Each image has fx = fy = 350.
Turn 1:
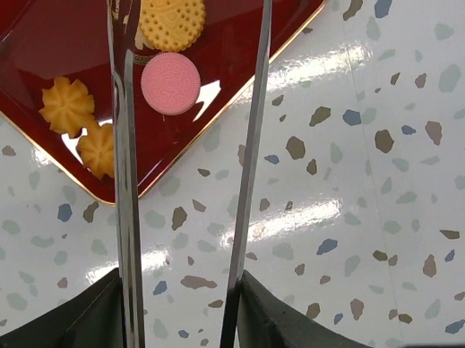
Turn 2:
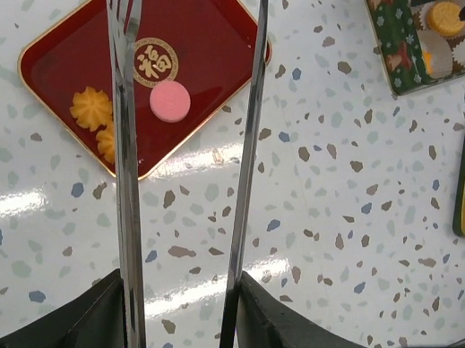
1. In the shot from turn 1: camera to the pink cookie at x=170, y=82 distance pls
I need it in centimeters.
Roughly 25.9 cm
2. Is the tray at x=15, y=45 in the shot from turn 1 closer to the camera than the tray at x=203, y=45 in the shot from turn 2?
Yep
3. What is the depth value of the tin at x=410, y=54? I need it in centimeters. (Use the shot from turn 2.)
Roughly 42.3 cm
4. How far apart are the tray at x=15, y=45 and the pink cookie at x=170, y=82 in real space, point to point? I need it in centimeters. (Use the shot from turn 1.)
Roughly 12.1 cm
